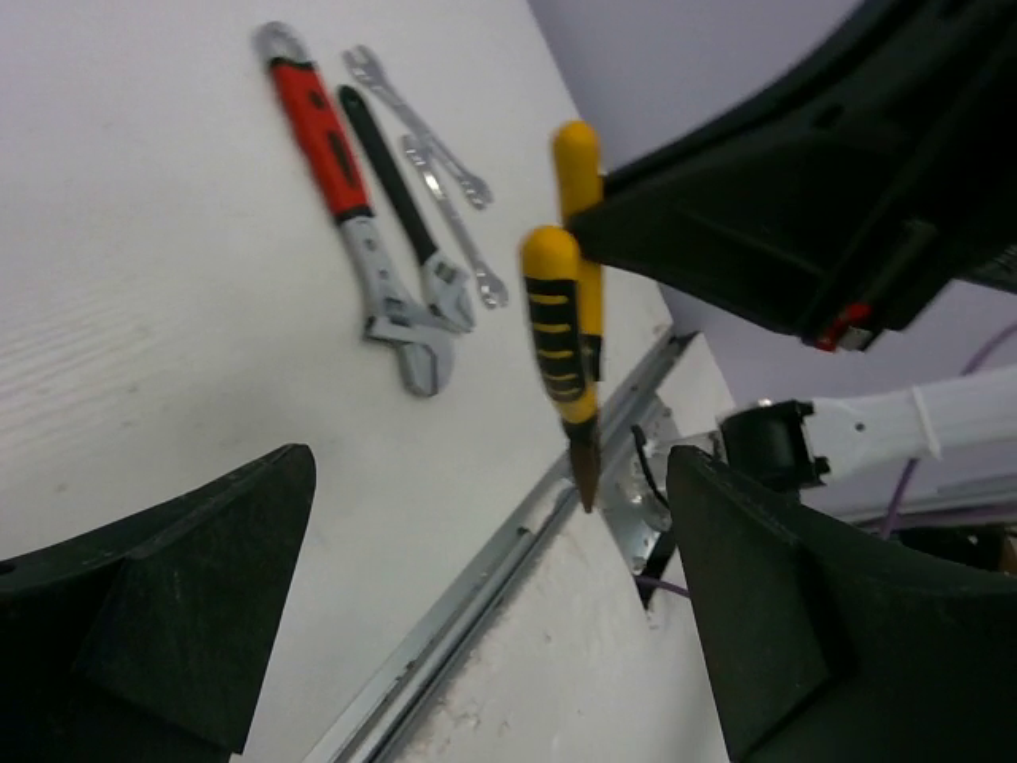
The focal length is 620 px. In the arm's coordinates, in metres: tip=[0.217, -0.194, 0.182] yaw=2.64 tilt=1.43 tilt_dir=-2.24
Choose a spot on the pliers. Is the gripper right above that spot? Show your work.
Pliers: pixel (563, 328)
Going straight down, the gripper lands at: (164, 563)
Gap right in the picture ≈ 0.006 m
Gap up in the picture ≈ 0.031 m
Picture right, in the arm's axes = (cos(yaw), sin(yaw)) = (cos(2.64), sin(2.64)) = (-0.877, 0.481)
Picture up, in the arm's axes = (-sin(yaw), cos(yaw)) = (-0.481, -0.877)
Move = gap right × picture right + gap up × picture up = 0.006 × (-0.877, 0.481) + 0.031 × (-0.481, -0.877) = (-0.020, -0.024) m
Target = tip + move = (0.217, -0.194) + (-0.020, -0.024) = (0.197, -0.218) m
Length of the move = √((-0.020)² + (-0.024)²) = 0.031 m
Lined up (within 0.02 m)? 0.031 ≥ 0.02, so no
